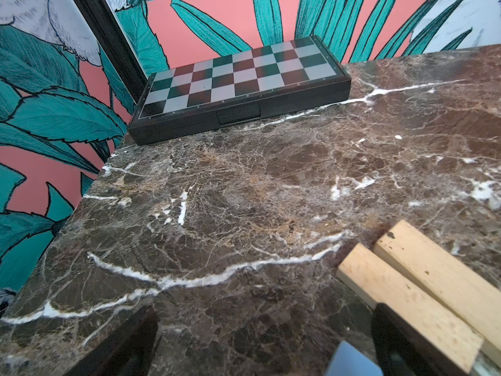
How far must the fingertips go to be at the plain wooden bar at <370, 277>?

Approximately 8.2 centimeters.

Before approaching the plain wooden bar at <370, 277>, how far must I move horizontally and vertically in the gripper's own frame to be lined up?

Right: 6.8 centimeters, down: 2.2 centimeters.

